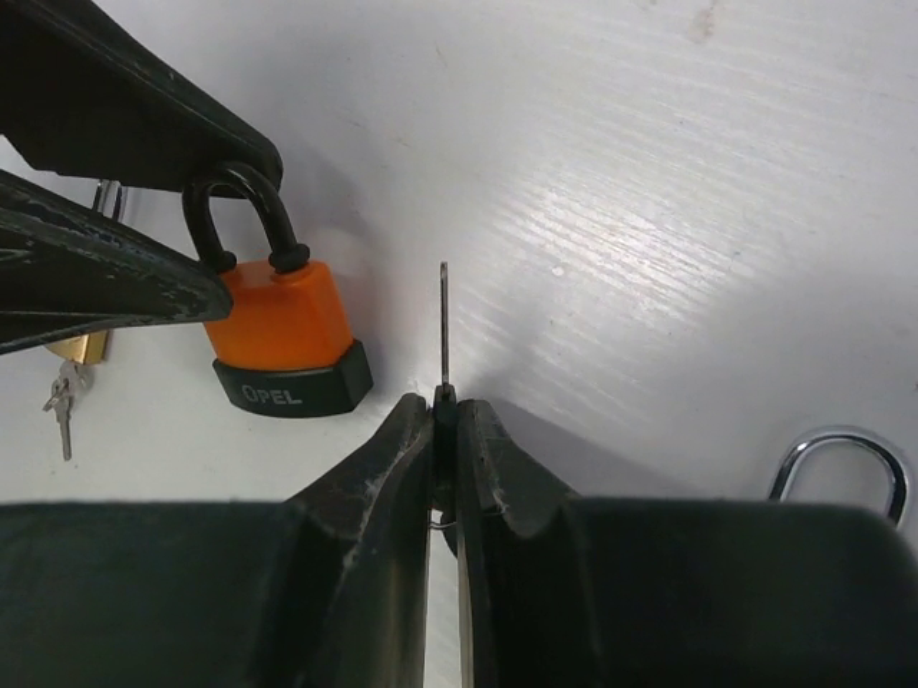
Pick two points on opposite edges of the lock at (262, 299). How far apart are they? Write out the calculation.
Physical size: about 7.3 cm
Edge pixels: (208, 172), (313, 416)
Apparent size = sqrt((313 - 208)^2 + (416 - 172)^2) = 266 px
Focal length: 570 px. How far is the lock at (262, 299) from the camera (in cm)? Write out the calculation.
Distance from the camera = focal length * physical size / apparent size = 570 * 7.3 / 266 = 15.6 cm
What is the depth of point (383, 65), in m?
0.174
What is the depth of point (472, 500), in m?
0.087
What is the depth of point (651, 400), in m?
0.140
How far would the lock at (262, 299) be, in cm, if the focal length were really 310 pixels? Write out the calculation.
Distance from the camera = focal length * physical size / apparent size = 310 * 7.3 / 266 = 8.5 cm
